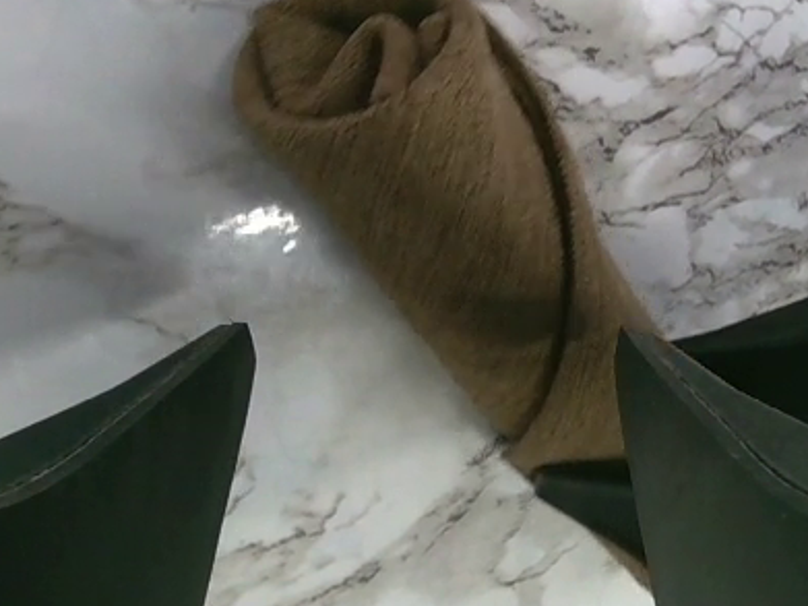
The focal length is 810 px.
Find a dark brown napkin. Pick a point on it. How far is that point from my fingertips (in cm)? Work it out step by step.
Where the fingertips would meet: at (431, 346), depth ~ 14.9 cm
Dark brown napkin: at (381, 87), depth ~ 15.2 cm
Forward = object depth - fingertip depth = 15.2 - 14.9 = 0.3 cm
Right of the fingertips ~ -1.0 cm
Down from the fingertips ~ -4.8 cm
Distance = sqrt(forward**2 + right**2 + down**2) = sqrt(0.3**2 + (-1.0)**2 + (-4.8)**2) = 4.9 cm
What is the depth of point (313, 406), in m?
0.19
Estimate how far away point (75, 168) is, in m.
0.14
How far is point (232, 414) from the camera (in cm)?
14.0
